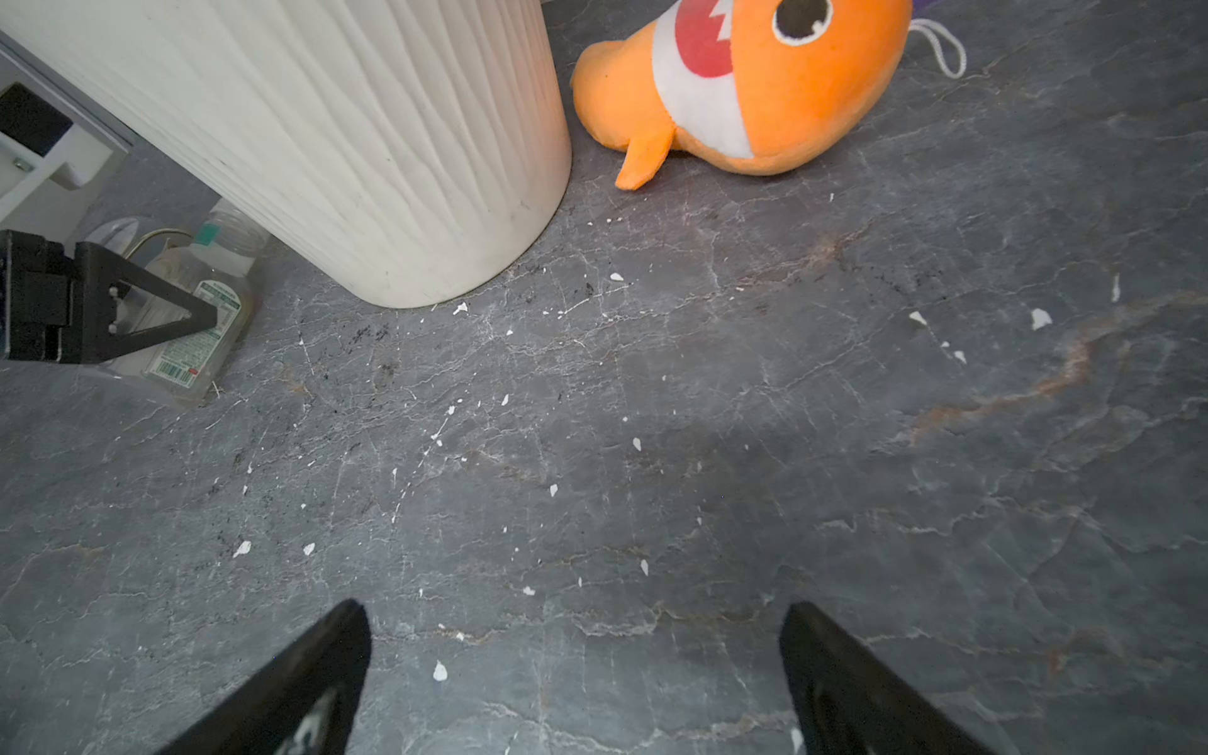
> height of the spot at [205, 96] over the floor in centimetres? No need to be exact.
16
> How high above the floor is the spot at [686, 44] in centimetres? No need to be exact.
8
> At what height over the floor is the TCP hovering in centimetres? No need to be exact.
12
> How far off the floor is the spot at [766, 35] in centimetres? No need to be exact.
9
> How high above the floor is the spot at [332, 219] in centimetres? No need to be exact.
9
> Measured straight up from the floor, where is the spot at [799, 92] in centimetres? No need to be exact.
7
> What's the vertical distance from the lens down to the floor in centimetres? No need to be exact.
22
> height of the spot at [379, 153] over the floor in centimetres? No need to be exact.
11
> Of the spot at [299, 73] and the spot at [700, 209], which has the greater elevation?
spot at [299, 73]
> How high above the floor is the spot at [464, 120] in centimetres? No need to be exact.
10
